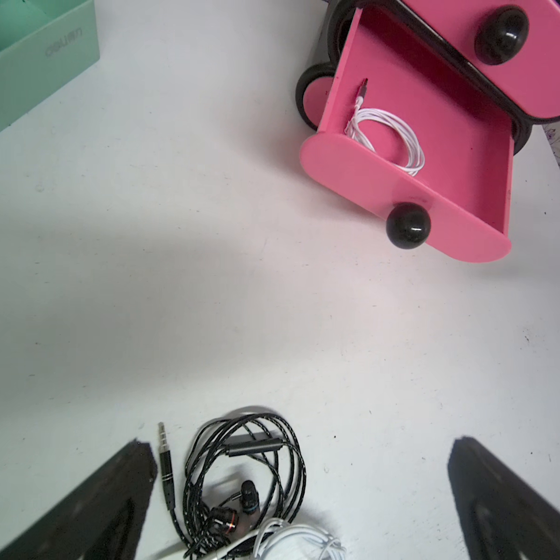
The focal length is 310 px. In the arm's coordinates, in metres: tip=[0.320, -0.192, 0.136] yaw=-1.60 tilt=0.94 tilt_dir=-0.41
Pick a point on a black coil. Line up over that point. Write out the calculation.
Black coil: at (253, 446)
Where the gripper would land: (216, 431)
Error right in the image ≈ 0.024 m
Error up in the image ≈ -0.008 m
Image right, in the arm's axes = (cos(yaw), sin(yaw)) = (cos(-1.60), sin(-1.60)) = (-0.029, -1.000)
Image up, in the arm's axes = (-sin(yaw), cos(yaw)) = (1.000, -0.029)
Move = error right * image right + error up * image up = 0.024 * (-0.029, -1.000) + (-0.008) * (1.000, -0.029) = (-0.009, -0.024) m
New position = tip + move = (0.320, -0.192) + (-0.009, -0.024) = (0.311, -0.216) m
Distance to move = sqrt((-0.009)^2 + (-0.024)^2) = 0.026 m
Lined up before the move (within 0.02 m)? 0.026 >= 0.02, so no
